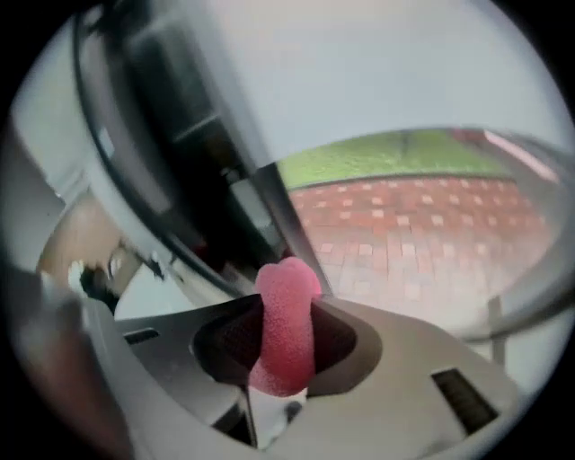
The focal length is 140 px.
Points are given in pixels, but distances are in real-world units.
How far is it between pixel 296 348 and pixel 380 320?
2.21 inches

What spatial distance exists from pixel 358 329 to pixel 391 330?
0.015 metres

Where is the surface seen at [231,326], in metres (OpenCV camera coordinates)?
(-0.029, 0.051, 0.058)

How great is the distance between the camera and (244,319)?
0.068 meters

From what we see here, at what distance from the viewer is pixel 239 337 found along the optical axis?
0.205 ft

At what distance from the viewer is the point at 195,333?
40 mm

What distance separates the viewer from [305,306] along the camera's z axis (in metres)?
0.089

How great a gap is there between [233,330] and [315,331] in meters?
0.058

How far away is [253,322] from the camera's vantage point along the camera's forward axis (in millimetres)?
76

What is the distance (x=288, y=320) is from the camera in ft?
0.274

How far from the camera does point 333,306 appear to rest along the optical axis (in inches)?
2.92

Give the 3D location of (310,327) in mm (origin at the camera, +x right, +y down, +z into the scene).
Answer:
(16, 72, 84)

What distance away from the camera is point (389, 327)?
4.5cm

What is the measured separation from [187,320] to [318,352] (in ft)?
0.278

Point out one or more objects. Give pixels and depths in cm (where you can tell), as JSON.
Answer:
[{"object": "cloth", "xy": [288, 322], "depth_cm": 8.3}, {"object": "glass", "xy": [405, 225]}]
